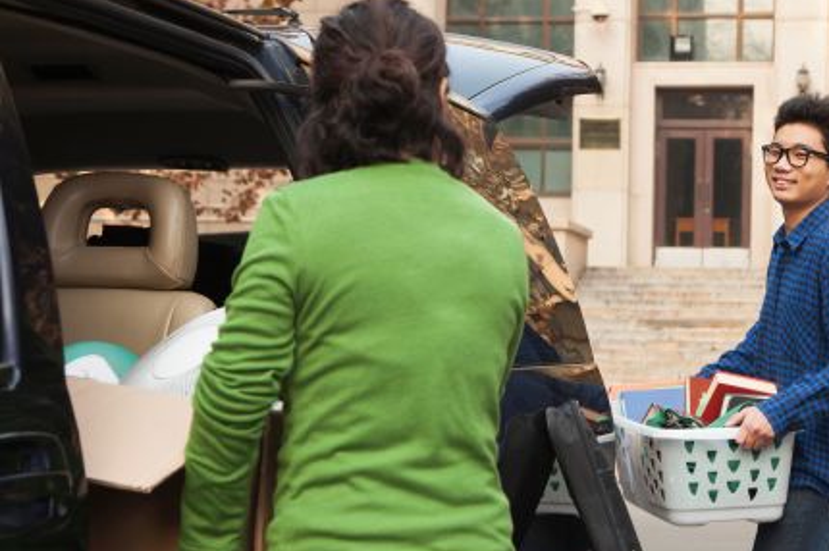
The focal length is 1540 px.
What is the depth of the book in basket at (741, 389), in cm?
401.8
